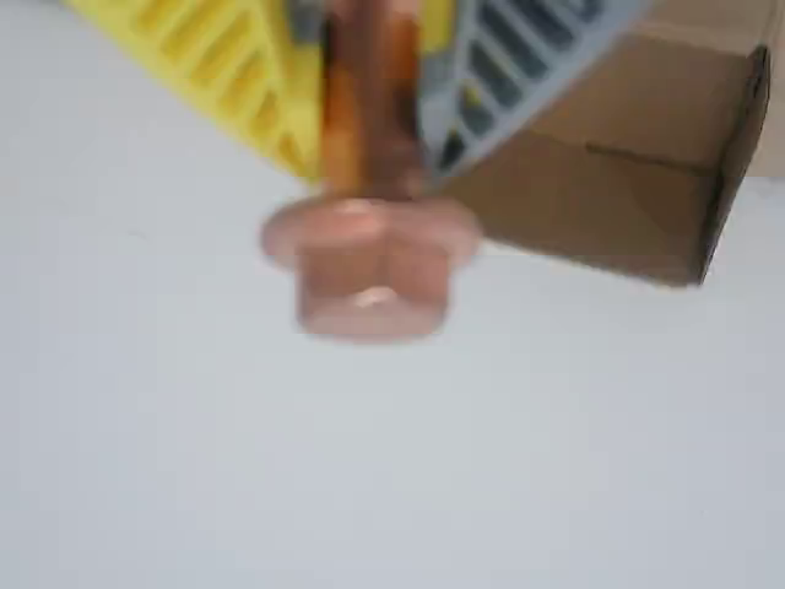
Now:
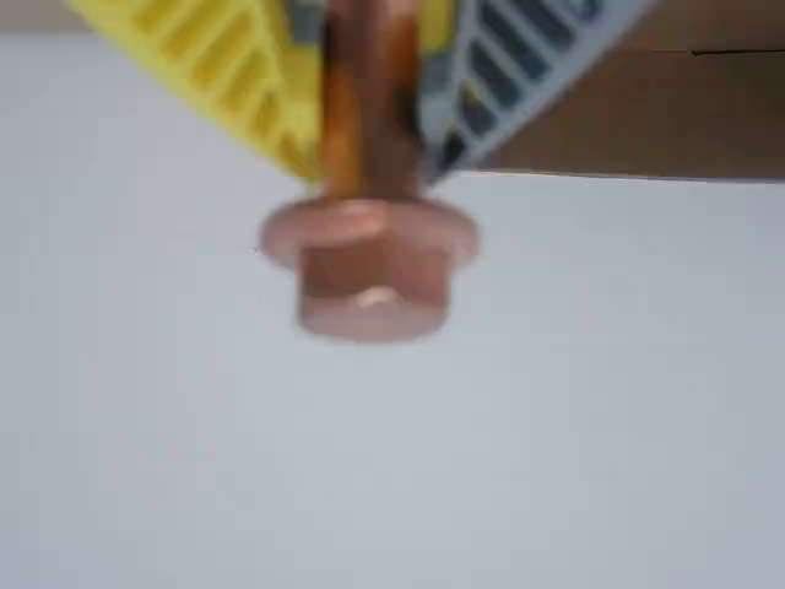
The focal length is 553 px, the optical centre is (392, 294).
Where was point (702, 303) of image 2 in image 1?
out of view
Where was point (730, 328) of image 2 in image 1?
out of view
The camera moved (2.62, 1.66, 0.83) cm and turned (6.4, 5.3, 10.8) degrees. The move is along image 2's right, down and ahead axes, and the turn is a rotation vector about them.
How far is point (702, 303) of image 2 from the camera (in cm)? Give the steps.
Same point in image 1: out of view, so can't triangulate
Estimated depth ≈ 38.5 cm
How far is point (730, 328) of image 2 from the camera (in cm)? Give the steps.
Same point in image 1: out of view, so can't triangulate
Estimated depth ≈ 38.6 cm
